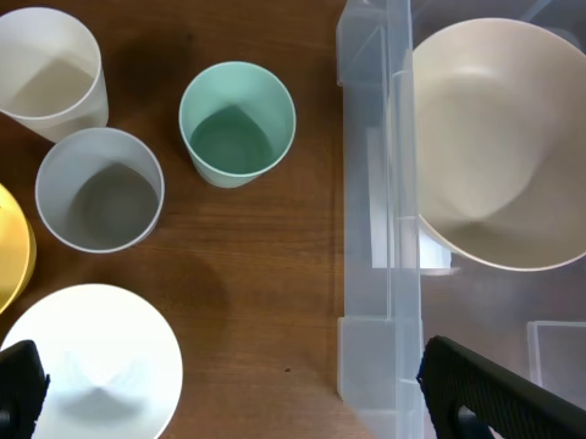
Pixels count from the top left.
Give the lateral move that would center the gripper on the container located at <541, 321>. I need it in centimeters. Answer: Roughly 27.0 cm right for the container located at <541, 321>.
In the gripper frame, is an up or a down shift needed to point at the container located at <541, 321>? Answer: To aim directly at the container located at <541, 321>, the end effector must shift, in its own frame, down.
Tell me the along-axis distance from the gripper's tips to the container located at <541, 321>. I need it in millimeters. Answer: About 202 mm, forward only.
